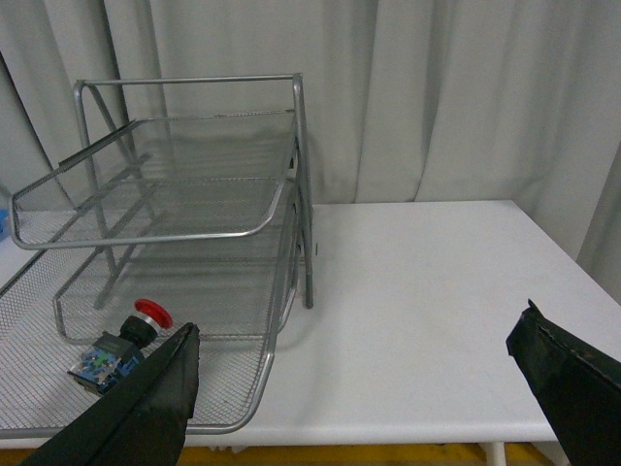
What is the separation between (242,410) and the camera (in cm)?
26.5

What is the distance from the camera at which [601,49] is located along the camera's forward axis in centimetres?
56.3

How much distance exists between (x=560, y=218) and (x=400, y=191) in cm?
29.0

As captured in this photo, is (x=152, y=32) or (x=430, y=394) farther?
(x=152, y=32)

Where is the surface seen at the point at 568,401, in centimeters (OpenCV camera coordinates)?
(5.5, 3.5, 8.2)

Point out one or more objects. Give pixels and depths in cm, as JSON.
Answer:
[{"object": "rack", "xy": [253, 398], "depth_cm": 25.9}]

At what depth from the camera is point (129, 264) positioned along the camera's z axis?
1.914ft

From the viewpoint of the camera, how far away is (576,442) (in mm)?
81

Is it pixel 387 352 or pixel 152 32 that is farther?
pixel 152 32

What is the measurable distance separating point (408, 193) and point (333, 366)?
1.340ft

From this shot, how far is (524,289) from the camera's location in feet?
1.679

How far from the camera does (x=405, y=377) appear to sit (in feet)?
1.309

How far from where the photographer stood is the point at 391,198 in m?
0.725

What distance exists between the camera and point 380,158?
0.676 m

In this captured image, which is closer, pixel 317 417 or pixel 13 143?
pixel 317 417

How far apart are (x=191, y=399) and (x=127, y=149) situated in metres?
0.556

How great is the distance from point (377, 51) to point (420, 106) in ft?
0.369

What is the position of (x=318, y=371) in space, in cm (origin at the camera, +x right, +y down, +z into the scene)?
(0.8, 14.1, 40.8)
